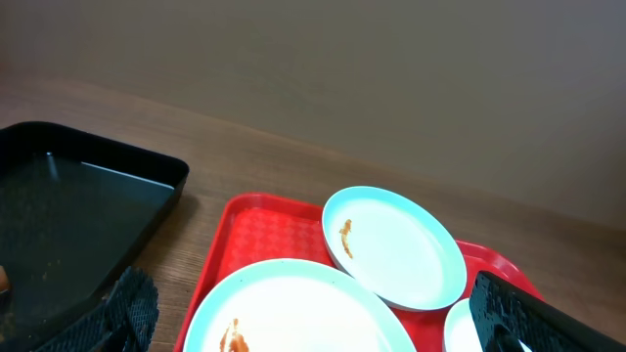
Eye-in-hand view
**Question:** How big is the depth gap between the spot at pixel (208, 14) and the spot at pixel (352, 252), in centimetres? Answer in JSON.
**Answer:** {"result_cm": 13.0}

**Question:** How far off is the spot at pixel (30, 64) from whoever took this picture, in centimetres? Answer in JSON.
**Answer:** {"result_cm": 53.2}

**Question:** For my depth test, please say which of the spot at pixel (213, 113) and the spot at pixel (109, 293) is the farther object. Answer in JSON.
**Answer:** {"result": "spot at pixel (213, 113)"}

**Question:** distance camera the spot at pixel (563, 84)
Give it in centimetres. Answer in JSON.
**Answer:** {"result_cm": 57.0}

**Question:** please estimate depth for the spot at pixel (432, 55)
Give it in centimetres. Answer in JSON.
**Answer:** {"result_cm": 53.8}

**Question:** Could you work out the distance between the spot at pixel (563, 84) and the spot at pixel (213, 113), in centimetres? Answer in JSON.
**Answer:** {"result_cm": 64.1}

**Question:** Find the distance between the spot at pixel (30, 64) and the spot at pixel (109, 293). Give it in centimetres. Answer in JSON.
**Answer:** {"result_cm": 66.3}

